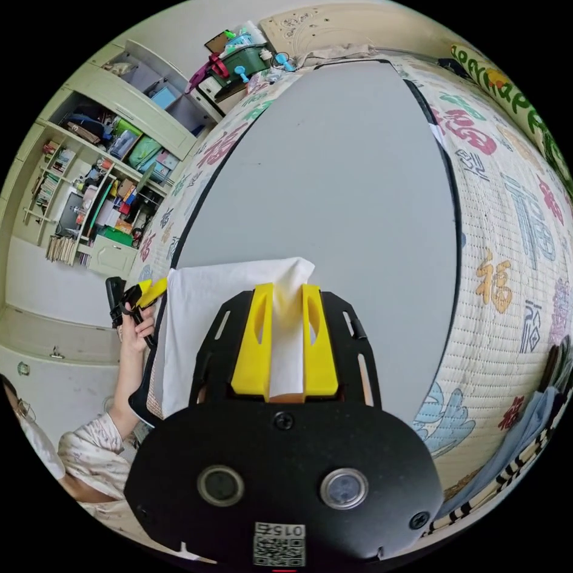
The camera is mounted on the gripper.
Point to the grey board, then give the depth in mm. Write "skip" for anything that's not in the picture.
[335, 176], 197 millimetres
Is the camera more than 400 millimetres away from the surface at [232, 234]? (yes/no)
No
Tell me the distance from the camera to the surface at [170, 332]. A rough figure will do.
244 millimetres
